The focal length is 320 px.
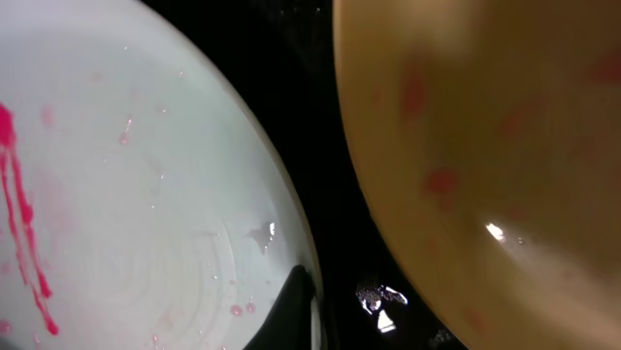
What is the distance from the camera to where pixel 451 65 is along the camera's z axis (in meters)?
0.065

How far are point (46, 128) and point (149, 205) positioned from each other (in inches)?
1.81

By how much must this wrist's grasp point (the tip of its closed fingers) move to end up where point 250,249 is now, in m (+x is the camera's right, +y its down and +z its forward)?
(-0.017, -0.012, 0.000)

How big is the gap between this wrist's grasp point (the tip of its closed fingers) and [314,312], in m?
0.026

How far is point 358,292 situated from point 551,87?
0.068 m

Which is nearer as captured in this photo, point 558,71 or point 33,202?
point 558,71

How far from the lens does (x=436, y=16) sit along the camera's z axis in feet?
0.205

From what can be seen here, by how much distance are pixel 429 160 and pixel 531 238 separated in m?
0.031

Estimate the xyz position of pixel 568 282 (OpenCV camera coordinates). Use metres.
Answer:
(0.062, 0.026, 0.075)

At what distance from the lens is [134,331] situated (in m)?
0.121

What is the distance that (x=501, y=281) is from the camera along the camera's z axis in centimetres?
7.5

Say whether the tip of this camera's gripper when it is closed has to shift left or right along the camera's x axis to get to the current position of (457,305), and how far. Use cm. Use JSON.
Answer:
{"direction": "right", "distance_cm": 3.5}

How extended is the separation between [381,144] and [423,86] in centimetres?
1.5

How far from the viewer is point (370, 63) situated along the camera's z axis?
0.064 m

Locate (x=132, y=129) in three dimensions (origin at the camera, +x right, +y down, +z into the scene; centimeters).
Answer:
(-5.5, -1.4, 9.8)

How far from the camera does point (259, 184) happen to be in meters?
0.088

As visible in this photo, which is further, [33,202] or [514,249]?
[33,202]

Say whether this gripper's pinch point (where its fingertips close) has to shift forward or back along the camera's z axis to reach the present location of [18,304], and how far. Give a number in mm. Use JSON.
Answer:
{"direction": "forward", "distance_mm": 40}

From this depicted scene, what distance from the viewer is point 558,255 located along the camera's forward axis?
0.073 m

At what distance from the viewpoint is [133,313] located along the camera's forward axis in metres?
0.119

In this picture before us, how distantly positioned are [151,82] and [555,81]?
10.0cm

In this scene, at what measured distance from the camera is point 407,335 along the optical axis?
0.091 meters

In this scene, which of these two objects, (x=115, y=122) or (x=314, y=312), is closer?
(x=314, y=312)

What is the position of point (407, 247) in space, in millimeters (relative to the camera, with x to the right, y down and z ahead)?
(23, 17, 72)

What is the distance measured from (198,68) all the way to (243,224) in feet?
0.149
